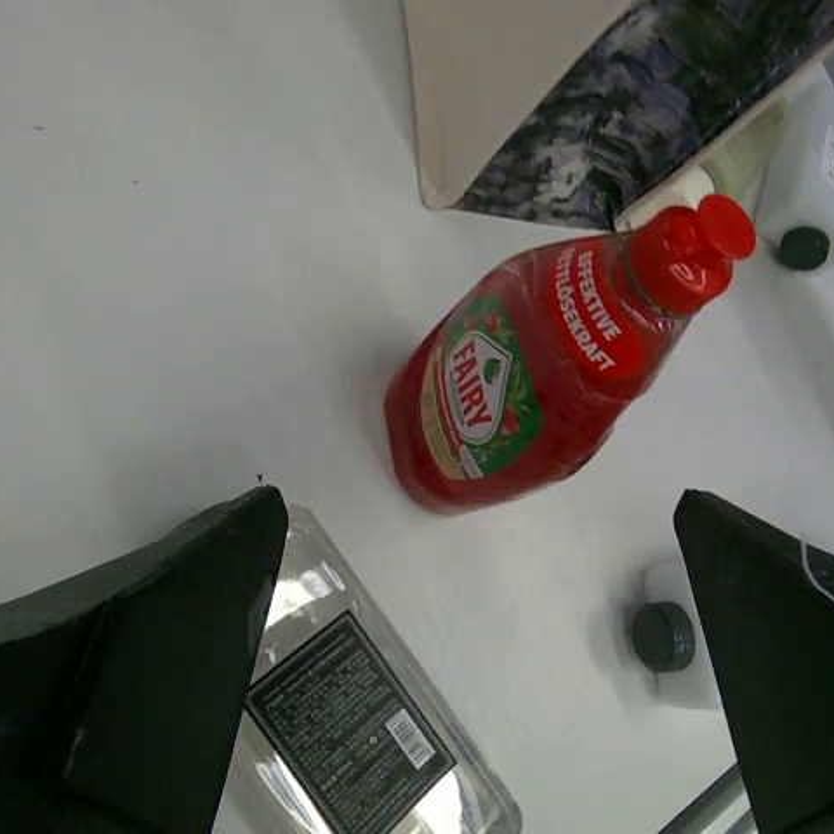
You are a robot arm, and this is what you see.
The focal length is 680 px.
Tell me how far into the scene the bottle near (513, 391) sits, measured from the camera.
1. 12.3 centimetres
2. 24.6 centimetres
2.

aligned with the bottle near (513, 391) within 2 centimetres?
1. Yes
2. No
2.

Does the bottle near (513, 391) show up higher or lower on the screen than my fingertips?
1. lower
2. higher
2.

